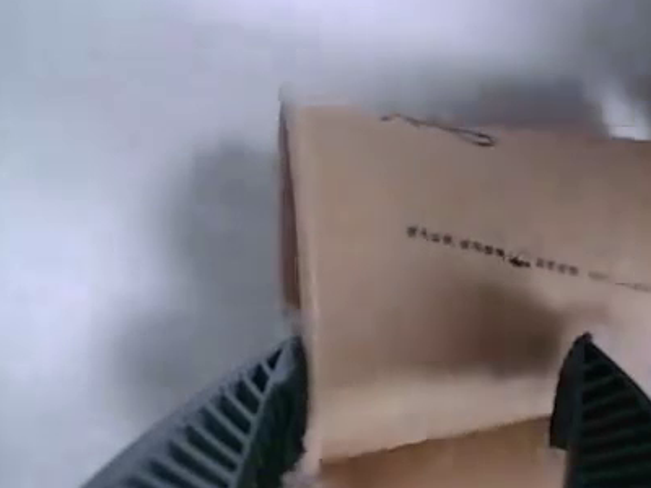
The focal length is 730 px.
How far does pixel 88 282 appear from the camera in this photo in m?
0.20

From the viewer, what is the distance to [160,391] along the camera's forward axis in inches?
8.08

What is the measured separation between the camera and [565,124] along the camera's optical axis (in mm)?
183

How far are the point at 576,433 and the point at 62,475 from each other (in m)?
0.16

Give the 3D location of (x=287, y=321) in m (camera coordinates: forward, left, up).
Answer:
(0.198, 0.010, -0.021)

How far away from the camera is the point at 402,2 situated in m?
0.17

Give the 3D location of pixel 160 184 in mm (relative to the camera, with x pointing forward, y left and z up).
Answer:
(188, 42, 15)

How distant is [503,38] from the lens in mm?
177

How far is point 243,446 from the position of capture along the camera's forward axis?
10.5 cm

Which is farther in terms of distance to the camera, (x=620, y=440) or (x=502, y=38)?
(x=502, y=38)

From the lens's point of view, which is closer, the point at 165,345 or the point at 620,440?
the point at 620,440

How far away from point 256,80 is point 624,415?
4.60 inches

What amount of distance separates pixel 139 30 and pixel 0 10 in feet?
0.11

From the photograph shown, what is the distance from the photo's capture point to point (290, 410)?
120 mm

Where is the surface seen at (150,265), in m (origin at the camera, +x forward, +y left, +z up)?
(0.195, 0.046, -0.006)

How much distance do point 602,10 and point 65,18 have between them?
0.13 m

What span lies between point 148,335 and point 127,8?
8.4 centimetres

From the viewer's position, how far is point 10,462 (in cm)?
21.2

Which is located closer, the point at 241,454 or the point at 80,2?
the point at 241,454

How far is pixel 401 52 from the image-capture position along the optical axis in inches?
7.00

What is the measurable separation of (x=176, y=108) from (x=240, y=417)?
0.314 ft
